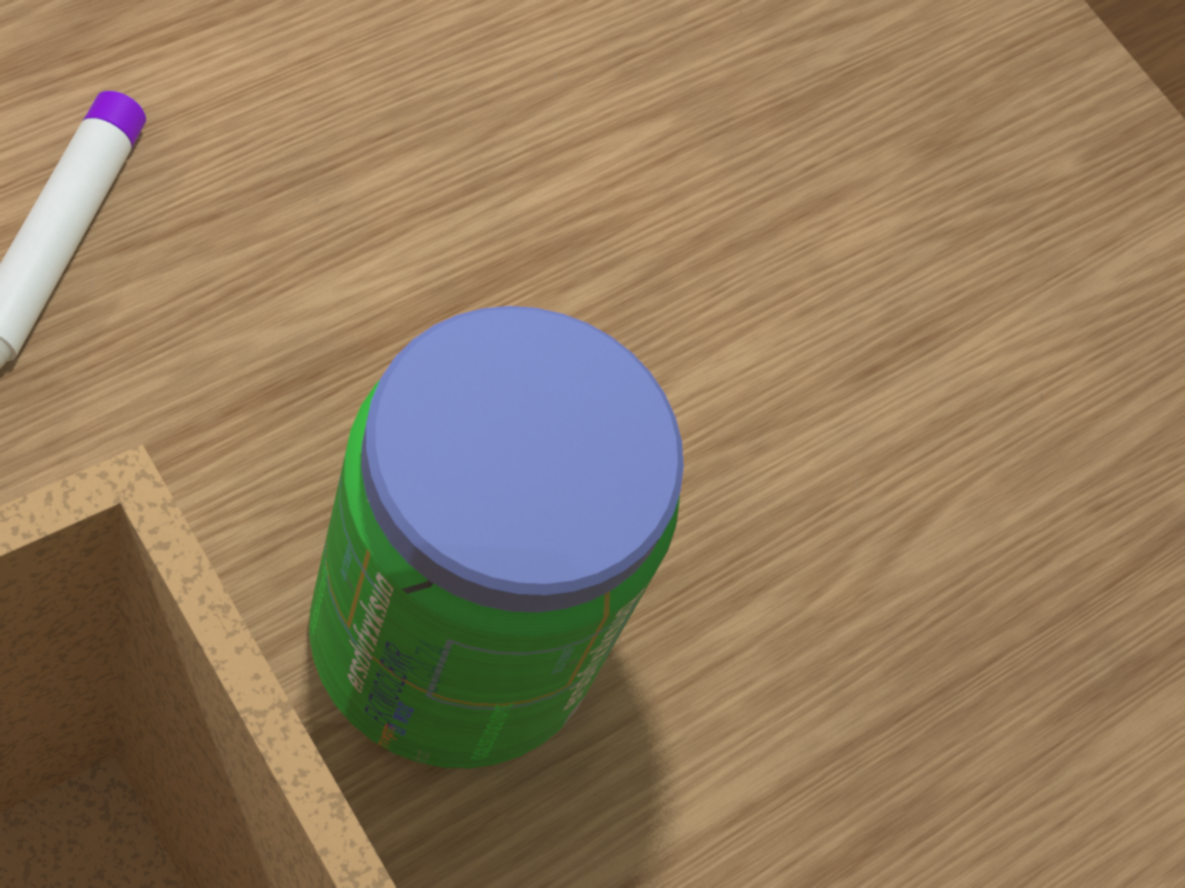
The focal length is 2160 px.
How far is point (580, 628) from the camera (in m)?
0.527
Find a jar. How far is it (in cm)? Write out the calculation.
Location: (492, 534)
Edge pixels: (345, 454), (629, 617)
Span in pixels = √((629 − 345)² + (617 − 454)²) = 327 px
Actual span ≈ 8.2 cm
Distance from the camera = focal length × actual span / span in pixels = 2160 × 8.2 / 327 = 54.2 cm
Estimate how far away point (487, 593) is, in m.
0.510
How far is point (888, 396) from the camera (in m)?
0.705
